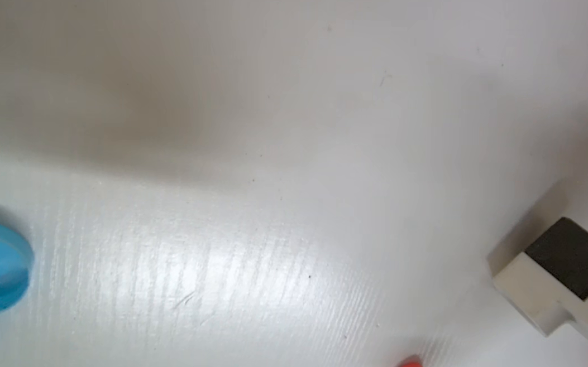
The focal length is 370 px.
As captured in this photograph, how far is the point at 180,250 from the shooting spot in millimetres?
131

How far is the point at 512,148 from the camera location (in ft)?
0.572

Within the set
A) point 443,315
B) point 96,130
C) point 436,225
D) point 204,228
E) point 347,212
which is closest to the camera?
point 96,130

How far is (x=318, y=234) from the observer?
151 millimetres

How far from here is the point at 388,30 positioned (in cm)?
13.1

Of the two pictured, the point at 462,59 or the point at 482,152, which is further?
the point at 482,152

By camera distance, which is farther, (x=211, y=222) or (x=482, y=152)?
(x=482, y=152)

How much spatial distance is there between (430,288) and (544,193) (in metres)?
0.073

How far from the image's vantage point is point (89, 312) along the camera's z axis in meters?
0.127

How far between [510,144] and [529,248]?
0.181ft

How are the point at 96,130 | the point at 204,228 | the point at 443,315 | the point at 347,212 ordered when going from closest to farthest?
1. the point at 96,130
2. the point at 204,228
3. the point at 347,212
4. the point at 443,315

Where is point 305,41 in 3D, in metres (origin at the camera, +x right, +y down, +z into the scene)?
(0.003, -0.043, 0.122)

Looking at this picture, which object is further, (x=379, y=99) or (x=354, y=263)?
(x=354, y=263)

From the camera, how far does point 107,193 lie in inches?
4.53

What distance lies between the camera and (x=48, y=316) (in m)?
0.122

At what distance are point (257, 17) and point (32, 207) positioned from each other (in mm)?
86

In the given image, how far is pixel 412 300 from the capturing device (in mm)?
187

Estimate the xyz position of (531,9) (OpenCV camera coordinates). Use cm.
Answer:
(9.2, -6.3, 15.0)

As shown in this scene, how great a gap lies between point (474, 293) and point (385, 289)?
6.1 cm

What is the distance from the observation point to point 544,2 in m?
0.151

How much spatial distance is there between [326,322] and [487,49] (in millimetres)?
126

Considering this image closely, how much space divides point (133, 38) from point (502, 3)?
0.432 feet

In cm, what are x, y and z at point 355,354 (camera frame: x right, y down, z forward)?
(3.1, 8.0, 18.7)
